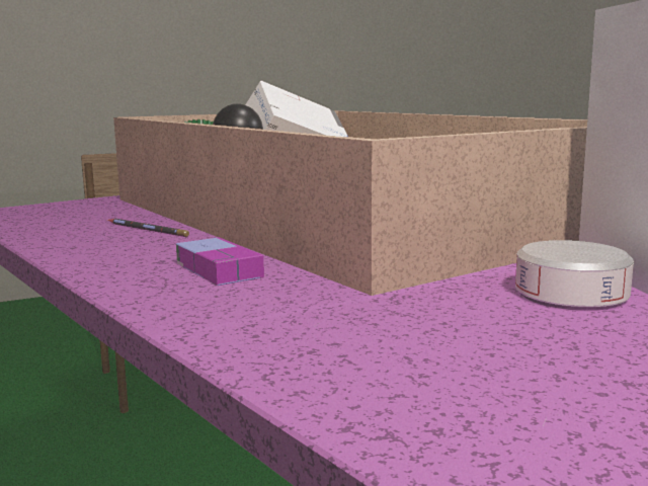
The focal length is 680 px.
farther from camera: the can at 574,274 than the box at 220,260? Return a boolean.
false
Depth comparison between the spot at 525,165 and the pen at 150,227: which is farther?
the pen at 150,227
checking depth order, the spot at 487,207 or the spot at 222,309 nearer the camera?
the spot at 222,309
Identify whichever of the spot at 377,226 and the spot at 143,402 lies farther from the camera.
the spot at 143,402
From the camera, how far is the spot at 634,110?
53.3 centimeters
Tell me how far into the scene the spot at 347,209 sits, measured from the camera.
54.3 centimeters
